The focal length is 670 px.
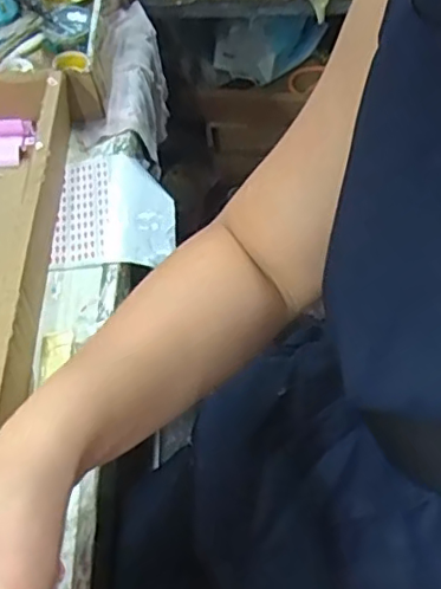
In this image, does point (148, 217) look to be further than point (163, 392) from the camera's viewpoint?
Yes

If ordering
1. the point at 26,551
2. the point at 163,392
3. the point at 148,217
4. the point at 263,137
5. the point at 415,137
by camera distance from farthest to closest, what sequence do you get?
the point at 263,137 → the point at 148,217 → the point at 163,392 → the point at 415,137 → the point at 26,551

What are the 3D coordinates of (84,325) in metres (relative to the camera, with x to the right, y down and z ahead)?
(-0.093, 0.021, 0.455)

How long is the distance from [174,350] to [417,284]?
0.123m

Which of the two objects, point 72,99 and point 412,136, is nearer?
point 412,136

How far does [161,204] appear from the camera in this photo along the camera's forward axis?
20.99 inches

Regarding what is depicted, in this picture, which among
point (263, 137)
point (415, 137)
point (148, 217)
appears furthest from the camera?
point (263, 137)

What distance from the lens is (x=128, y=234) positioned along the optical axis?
1.669 ft

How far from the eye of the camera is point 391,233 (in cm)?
27.3

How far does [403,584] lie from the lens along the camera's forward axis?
330 millimetres

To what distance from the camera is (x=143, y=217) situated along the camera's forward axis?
0.523 meters

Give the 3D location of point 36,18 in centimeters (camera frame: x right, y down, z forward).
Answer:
(-17.8, -26.7, 62.9)

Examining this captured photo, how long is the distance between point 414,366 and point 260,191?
0.443 ft

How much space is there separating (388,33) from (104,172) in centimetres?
32.5

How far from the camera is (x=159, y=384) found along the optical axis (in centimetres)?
32.5

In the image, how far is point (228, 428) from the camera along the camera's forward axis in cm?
48.1

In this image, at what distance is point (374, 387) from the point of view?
300 millimetres

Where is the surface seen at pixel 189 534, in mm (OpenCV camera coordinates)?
(-22, 165, 472)

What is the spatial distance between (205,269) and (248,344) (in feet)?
0.178

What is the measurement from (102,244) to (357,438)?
230 millimetres

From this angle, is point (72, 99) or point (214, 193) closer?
point (72, 99)

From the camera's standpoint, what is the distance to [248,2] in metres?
0.713

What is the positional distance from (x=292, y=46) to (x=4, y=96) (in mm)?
580
